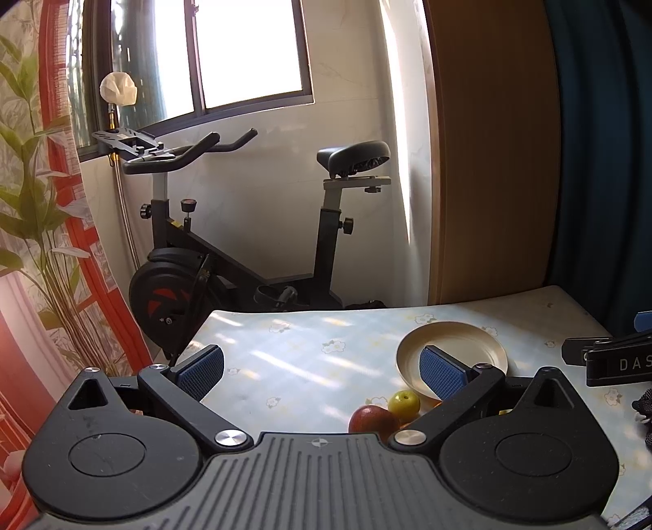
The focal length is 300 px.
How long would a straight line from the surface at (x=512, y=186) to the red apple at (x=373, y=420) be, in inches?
Best guess: 21.0 inches.
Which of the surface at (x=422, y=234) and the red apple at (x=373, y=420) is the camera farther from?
That would be the surface at (x=422, y=234).
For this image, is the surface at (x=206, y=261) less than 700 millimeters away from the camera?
no
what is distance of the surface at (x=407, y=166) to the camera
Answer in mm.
Somewhere near 828 millimeters.
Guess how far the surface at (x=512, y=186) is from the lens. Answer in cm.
53.0 centimeters or so.
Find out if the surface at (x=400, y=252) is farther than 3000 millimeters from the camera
no
